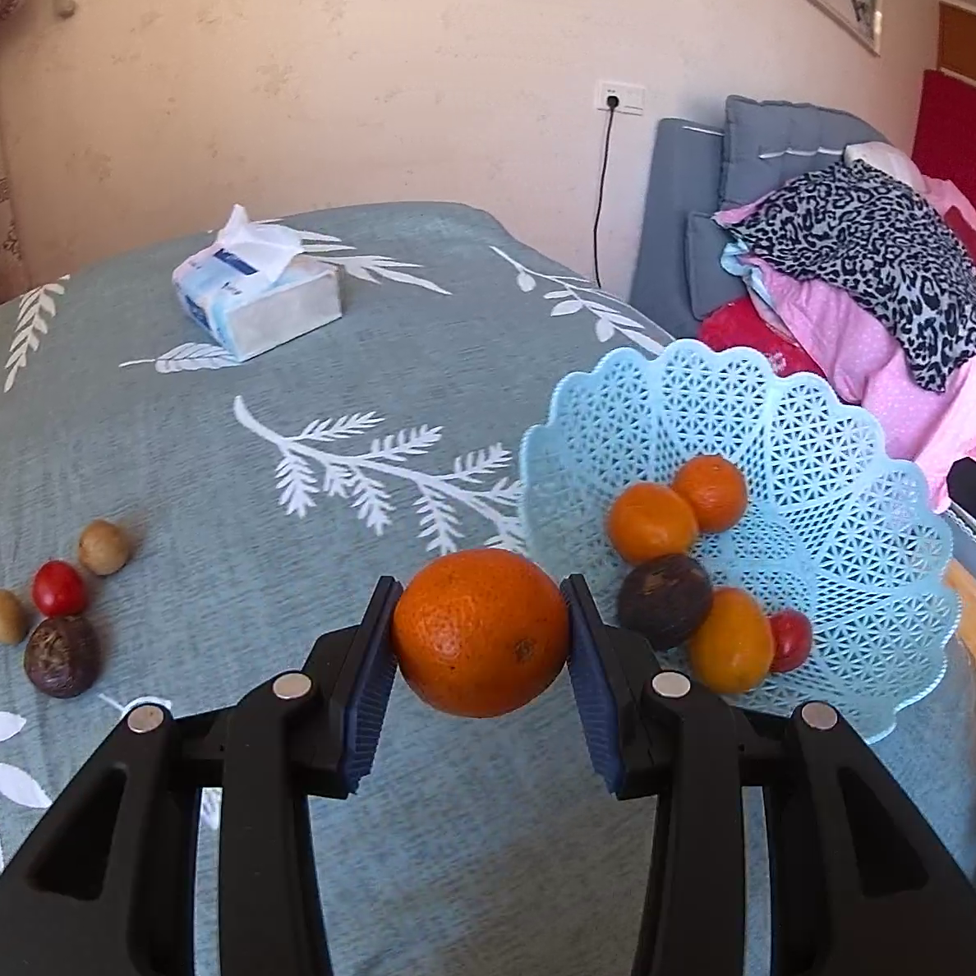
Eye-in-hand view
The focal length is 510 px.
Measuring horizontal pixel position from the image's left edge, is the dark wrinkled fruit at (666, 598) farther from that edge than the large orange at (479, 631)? Yes.
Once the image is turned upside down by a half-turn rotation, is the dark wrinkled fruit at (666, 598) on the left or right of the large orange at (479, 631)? Left.
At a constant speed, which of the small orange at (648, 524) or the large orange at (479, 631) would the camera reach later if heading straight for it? The small orange.
